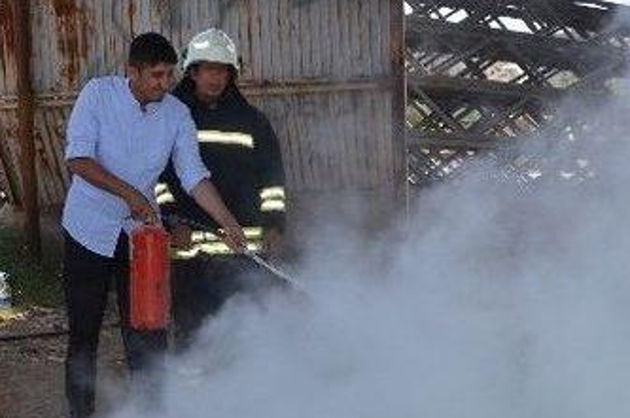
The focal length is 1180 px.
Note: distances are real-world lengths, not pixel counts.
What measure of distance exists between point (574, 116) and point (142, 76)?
189 cm

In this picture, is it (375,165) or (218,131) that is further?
(375,165)

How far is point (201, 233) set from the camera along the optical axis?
5289 mm

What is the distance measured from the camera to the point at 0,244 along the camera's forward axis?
9.86 meters

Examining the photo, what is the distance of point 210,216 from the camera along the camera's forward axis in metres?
5.21

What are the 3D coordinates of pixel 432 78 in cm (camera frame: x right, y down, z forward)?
(126, -140, 1277)

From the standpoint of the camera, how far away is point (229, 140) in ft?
18.1

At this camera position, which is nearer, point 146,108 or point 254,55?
point 146,108

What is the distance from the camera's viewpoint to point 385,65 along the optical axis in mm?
8878

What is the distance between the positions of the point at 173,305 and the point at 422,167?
6.45 metres

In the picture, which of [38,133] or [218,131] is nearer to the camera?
[218,131]

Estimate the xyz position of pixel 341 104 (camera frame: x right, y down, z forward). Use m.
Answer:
(0.20, -0.79, 9.07)

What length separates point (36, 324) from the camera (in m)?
8.69

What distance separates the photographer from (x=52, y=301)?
9431 mm

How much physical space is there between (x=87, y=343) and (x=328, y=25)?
446cm

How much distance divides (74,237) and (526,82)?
29.2 feet

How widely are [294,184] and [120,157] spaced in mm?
4322

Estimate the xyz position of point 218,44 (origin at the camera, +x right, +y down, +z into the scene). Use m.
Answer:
(-0.43, -0.74, 5.34)

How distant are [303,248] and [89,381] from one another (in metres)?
2.80

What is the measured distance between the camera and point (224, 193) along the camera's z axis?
5.50 m

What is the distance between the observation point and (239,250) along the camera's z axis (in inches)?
200
